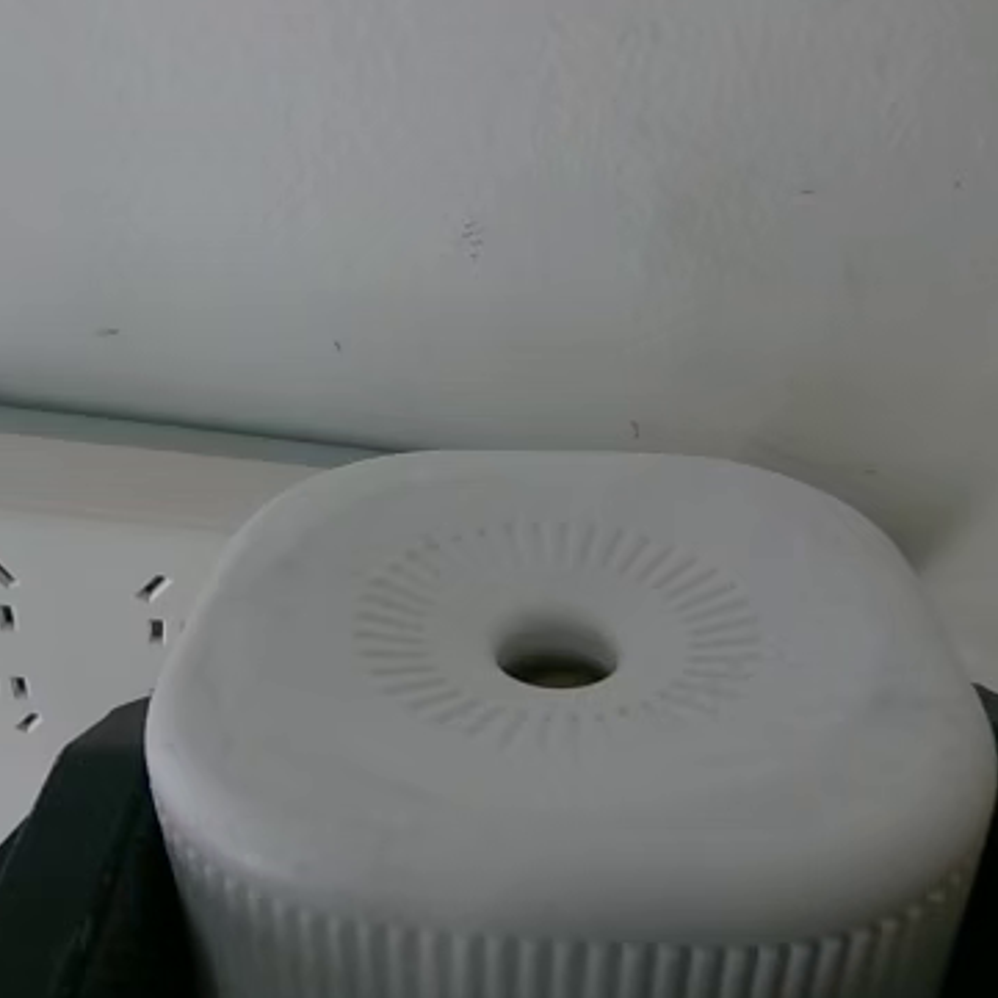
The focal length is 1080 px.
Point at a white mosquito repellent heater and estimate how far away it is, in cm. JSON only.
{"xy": [570, 769], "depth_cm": 6.4}
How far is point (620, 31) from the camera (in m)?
0.133
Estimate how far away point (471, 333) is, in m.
0.172
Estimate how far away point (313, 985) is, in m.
0.064
